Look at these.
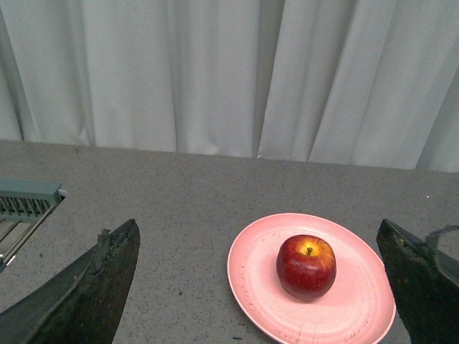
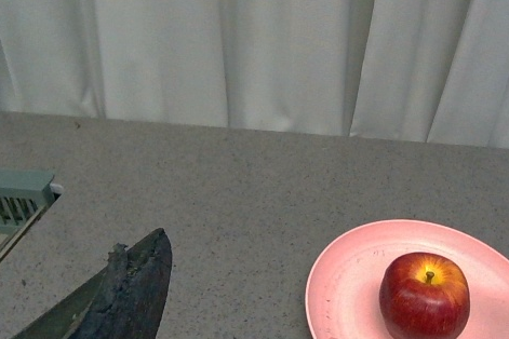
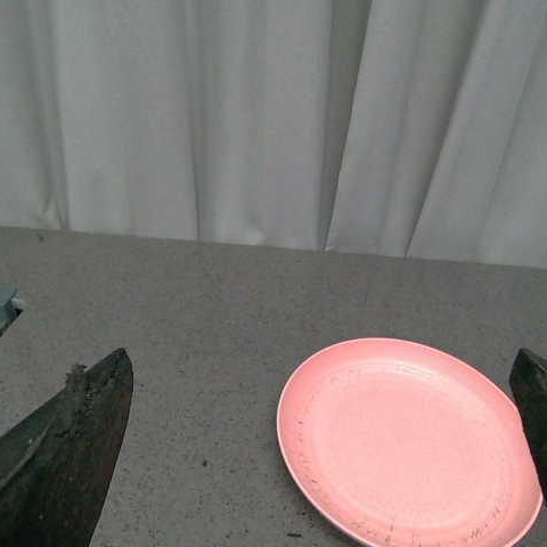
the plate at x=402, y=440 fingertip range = 355 mm
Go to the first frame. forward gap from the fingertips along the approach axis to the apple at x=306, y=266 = 168 mm
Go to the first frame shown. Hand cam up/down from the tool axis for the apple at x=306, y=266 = down
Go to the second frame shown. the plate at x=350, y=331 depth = 396 mm
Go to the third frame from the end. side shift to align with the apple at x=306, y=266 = right 85 mm
